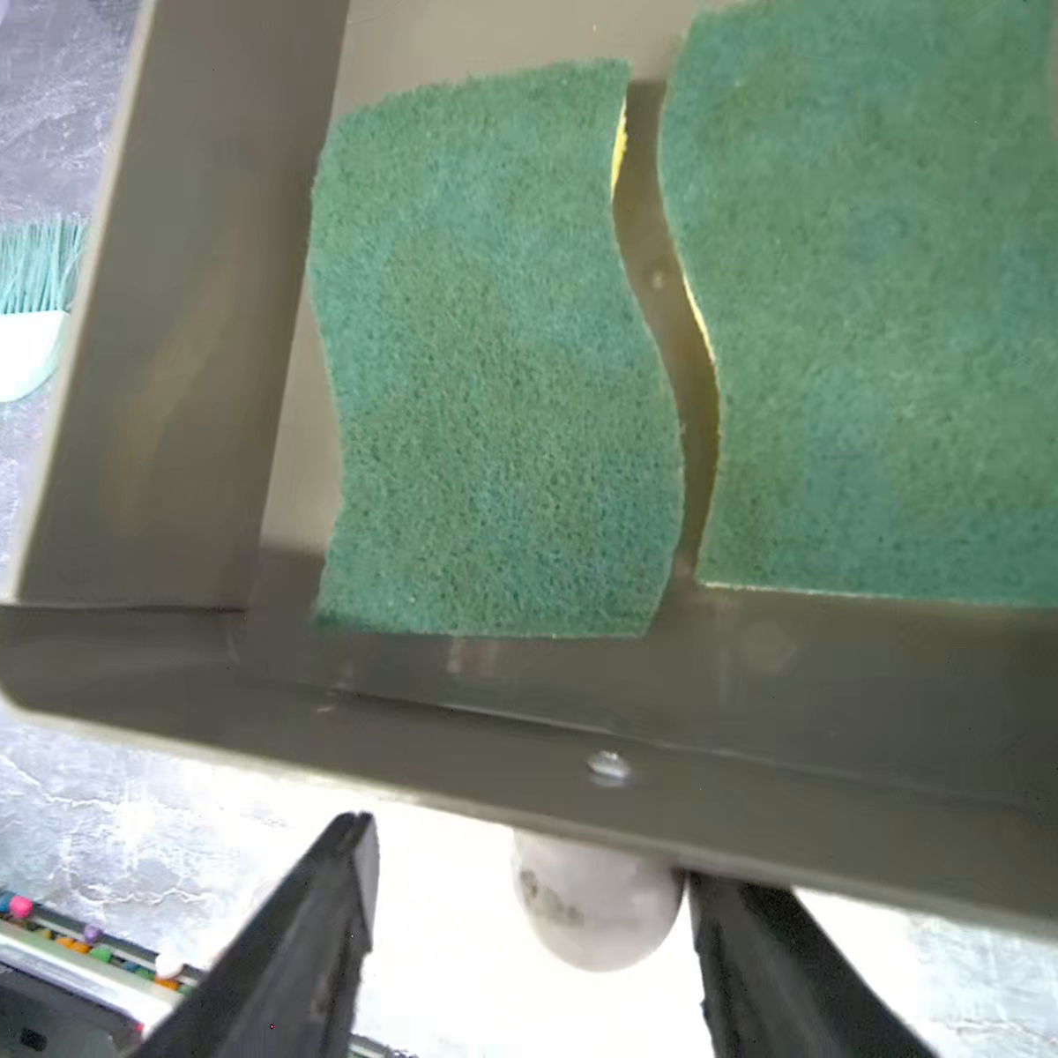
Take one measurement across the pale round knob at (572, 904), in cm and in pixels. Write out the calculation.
Real size: about 2.4 cm
Edges: (514, 892), (673, 925)
Apparent size = sqrt((673 - 514)^2 + (925 - 892)^2) = 162 px
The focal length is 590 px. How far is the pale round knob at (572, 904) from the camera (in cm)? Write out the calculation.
Depth = focal length * real size / apparent size = 590 * 2.4 / 162 = 8.7 cm
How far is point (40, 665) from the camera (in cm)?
9.7
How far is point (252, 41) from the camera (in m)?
0.135
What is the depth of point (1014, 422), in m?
0.101
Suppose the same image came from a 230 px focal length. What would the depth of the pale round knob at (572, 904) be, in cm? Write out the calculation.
Depth = focal length * real size / apparent size = 230 * 2.4 / 162 = 3.4 cm
